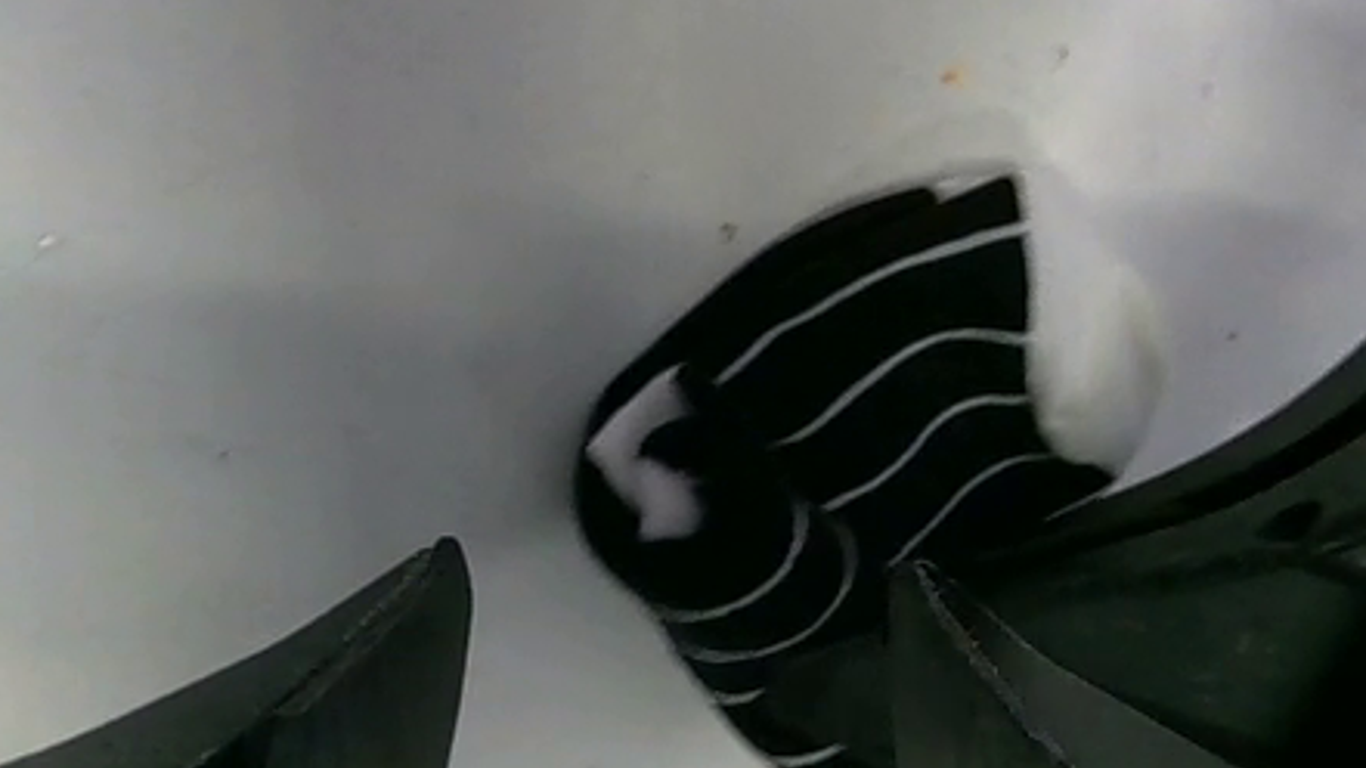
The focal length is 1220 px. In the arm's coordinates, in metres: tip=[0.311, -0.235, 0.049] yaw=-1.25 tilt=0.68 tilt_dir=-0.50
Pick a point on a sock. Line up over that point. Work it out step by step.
Sock: at (930, 370)
Where the gripper would land: (547, 458)
Error right in the image: about 0.058 m
Error up in the image: about 0.008 m
Image right, in the arm's axes = (cos(yaw), sin(yaw)) = (cos(-1.25), sin(-1.25)) = (0.315, -0.949)
Image up, in the arm's axes = (-sin(yaw), cos(yaw)) = (0.949, 0.315)
Move = error right * image right + error up * image up = 0.058 * (0.315, -0.949) + 0.008 * (0.949, 0.315) = (0.026, -0.053) m
Goal = tip + move = (0.311, -0.235) + (0.026, -0.053) = (0.337, -0.288) m
Distance to move = sqrt(0.026^2 + (-0.053)^2) = 0.059 m
Lined up before moving (within 0.02 m)? 0.059 >= 0.02, so no
